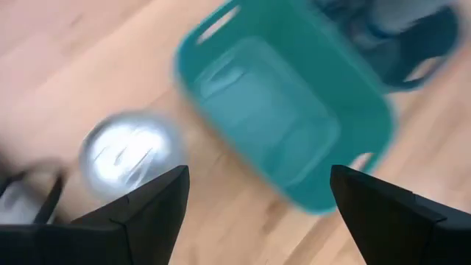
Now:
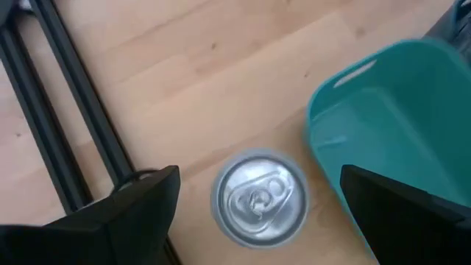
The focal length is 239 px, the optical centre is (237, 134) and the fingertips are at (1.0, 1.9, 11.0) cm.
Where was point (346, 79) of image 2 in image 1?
[213, 30]
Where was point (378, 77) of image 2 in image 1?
[248, 25]
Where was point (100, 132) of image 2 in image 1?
out of view
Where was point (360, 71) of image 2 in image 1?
[225, 19]
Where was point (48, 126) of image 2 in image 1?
out of view
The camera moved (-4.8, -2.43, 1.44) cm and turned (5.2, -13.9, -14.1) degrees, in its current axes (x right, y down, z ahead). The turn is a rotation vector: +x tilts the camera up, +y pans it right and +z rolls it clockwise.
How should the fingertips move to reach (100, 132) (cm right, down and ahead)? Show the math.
In image 1: out of view, so can't triangulate
Estimated depth ≈ 25.8 cm
Right of the camera = (x - centre x) · depth / focal length = (100 - 237) · 25.8 / 239 = -14.8 cm
Down from the camera = (y - centre y) · depth / focal length = (132 - 134) · 25.8 / 239 = -0.2 cm
Offset = (right, down, depth) - fingertips = (-14.8, -0.2, 25.8) - (1.0, 1.9, 11.0) = (-15.8, -2.1, 14.8) cm
Between the fingers? no
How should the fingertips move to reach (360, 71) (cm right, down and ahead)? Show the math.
In image 1: (225, 19)
Lens distortion: small
Without the rotation = (225, 19) rotated by (-5.2, 13.9, 14.1) degrees = (308, 49)
Shift in x = 308 - 360 = -52 px
Pixels from centre = 308 - 237 = 71 px
Depth = (focal length · move right - pixels from centre · move ahead) / shift = (239 · (-4.8) - 71 · 1.44) / (-52) = (-1147.2 - 102.24) / (-52) = -1249.44 / (-52) = 24.0 cm
Right of the camera ≈ 12.5 cm
Down from the camera ≈ -6.5 cm
Offset = (right, down, depth) - fingertips = (12.5, -6.5, 24.0) - (1.0, 1.9, 11.0) = (11.5, -8.4, 13.0) cm
Between the fingers? no
